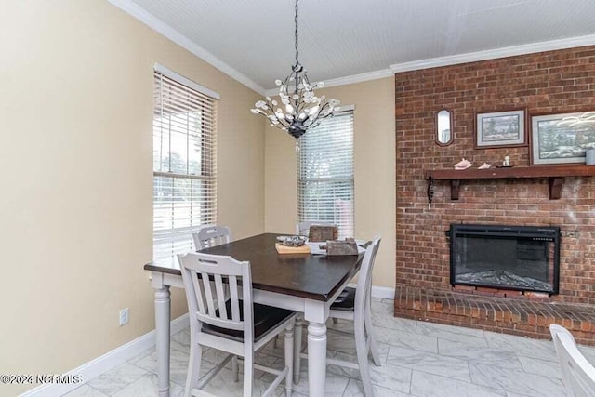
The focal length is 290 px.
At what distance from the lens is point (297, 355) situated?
200 cm

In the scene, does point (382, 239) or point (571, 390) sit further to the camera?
point (382, 239)

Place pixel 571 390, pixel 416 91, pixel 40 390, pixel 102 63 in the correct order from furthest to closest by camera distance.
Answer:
pixel 416 91
pixel 102 63
pixel 40 390
pixel 571 390

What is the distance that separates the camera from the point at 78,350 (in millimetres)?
1974

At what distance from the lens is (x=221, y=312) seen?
1.53 metres

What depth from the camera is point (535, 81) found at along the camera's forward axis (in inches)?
118

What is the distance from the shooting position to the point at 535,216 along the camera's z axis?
2998 mm

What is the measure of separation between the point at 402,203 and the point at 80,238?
3.13 meters

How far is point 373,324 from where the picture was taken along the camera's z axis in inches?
114

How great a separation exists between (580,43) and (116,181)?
4.42 meters

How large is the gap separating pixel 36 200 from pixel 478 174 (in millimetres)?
3674

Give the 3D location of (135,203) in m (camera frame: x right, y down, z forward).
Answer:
(-1.32, 0.04, 2.38)

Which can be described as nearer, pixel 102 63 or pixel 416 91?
pixel 102 63

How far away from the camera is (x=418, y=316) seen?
9.81ft

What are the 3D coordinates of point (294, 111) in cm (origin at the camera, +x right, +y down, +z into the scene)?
(-2, -61, 205)

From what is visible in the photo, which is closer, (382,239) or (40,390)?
(40,390)

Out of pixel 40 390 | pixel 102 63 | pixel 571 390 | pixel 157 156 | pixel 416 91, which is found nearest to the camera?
pixel 571 390

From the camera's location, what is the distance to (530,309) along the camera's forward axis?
109 inches

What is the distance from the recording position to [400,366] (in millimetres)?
2189

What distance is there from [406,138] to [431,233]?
1150mm

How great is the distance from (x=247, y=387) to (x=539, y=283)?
312 centimetres

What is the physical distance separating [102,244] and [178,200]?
33.3 inches

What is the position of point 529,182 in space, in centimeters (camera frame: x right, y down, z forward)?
(240, -16, 301)
